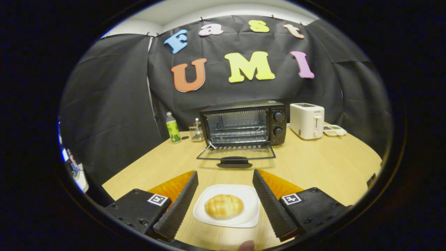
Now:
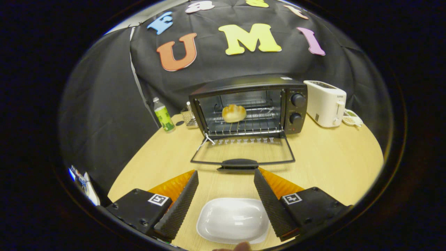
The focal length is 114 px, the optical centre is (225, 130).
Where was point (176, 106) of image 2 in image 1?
[182, 124]
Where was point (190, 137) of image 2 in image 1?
[194, 148]
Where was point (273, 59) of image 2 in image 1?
[267, 87]
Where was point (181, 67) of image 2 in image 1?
[190, 90]
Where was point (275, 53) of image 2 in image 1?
[269, 81]
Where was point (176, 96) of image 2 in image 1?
[184, 115]
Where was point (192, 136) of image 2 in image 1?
[196, 148]
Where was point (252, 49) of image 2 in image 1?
[250, 78]
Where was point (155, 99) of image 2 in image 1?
[168, 113]
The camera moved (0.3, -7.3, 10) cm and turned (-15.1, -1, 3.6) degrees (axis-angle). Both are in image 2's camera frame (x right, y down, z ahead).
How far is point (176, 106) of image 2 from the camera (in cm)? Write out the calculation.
Match in image 1: (182, 124)
Lens distortion: too large to triangulate
Depth ≈ 73.4 cm
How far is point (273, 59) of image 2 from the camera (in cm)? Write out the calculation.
Match in image 1: (267, 87)
Lens distortion: too large to triangulate
Depth ≈ 48.1 cm
